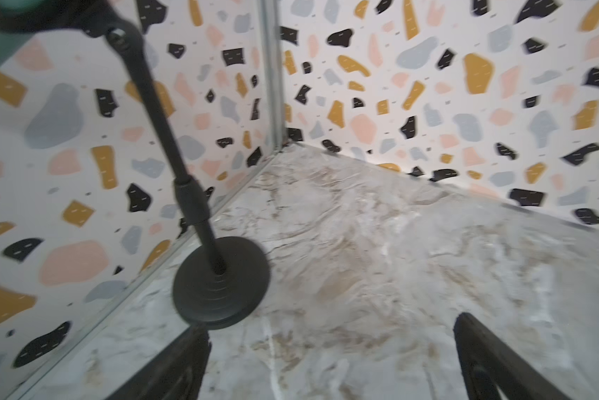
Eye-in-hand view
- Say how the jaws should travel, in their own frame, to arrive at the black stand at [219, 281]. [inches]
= 4.8 to the left, 4.8 down, 5.8 forward
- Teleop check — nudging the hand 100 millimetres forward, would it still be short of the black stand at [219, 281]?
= Yes.
